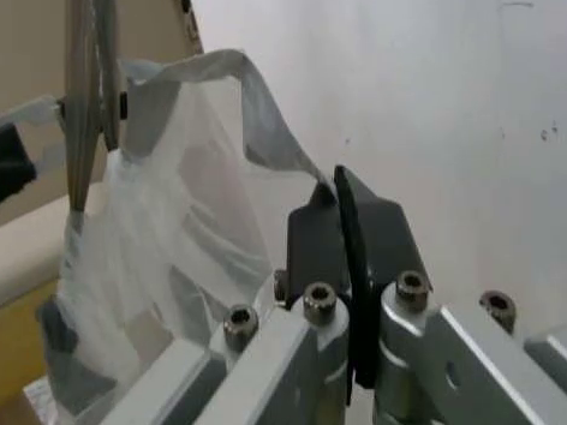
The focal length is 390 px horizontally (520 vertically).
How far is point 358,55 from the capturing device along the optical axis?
478 mm

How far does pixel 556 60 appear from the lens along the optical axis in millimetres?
285

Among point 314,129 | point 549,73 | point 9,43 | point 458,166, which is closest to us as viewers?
point 549,73

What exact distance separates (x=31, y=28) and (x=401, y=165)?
2137mm

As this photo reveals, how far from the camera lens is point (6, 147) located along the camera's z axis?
275 millimetres

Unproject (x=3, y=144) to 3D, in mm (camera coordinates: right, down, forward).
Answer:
(-195, -35, 273)

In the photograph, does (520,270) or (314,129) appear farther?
(314,129)

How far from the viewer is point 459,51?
35.5 cm

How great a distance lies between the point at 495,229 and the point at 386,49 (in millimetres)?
188

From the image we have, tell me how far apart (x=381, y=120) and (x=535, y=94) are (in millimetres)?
194

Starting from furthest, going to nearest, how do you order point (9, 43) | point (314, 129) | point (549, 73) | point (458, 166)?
point (9, 43) > point (314, 129) > point (458, 166) > point (549, 73)

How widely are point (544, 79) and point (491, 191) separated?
0.327 feet

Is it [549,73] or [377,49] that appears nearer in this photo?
[549,73]

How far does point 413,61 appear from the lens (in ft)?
1.333

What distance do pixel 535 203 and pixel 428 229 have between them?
0.142 meters

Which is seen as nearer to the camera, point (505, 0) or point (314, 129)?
point (505, 0)

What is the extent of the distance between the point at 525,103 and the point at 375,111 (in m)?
0.191

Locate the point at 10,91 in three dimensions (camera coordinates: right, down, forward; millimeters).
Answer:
(-1358, -451, 1945)

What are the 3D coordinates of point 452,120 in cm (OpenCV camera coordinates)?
(17.2, -7.0, 38.8)

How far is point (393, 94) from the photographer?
44.7 cm

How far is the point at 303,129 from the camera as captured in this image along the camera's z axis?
660 millimetres

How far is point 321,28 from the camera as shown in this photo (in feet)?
1.723

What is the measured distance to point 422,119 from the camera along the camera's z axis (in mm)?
423
